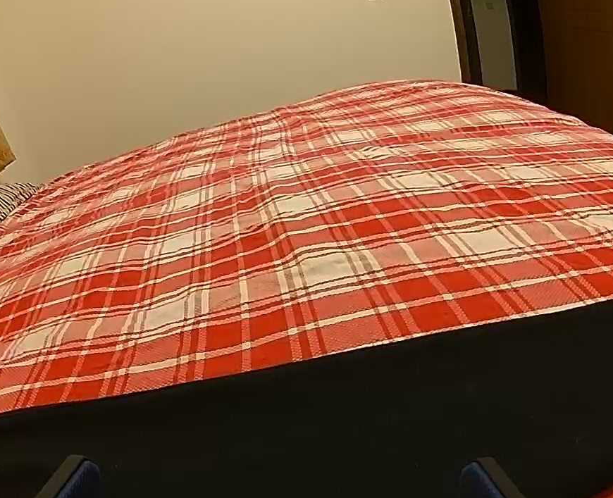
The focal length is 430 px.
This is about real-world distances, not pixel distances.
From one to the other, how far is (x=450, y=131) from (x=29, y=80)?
2.07 metres

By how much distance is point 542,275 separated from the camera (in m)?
0.34

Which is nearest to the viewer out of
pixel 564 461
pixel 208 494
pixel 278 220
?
pixel 564 461

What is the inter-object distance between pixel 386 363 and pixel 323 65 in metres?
2.14

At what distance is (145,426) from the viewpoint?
268 mm

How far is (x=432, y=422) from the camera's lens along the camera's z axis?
0.23 m

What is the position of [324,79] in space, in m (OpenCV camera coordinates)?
(0.103, -0.903, 2.167)

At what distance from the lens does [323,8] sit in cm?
203.5

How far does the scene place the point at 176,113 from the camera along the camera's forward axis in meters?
2.07

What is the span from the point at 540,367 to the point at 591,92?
8.961 feet

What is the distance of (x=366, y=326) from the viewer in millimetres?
324

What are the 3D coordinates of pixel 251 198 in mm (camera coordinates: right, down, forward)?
(-81, -77, 645)

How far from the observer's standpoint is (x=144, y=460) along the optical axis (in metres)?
0.24

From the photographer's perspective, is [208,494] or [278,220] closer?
[208,494]

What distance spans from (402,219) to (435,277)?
0.410ft

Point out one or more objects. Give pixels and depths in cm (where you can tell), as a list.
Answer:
- bed (345,246): 44.6 cm
- brown wooden door (599,13)

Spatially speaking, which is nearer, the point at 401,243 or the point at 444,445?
the point at 444,445

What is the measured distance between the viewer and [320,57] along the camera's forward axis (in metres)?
2.12
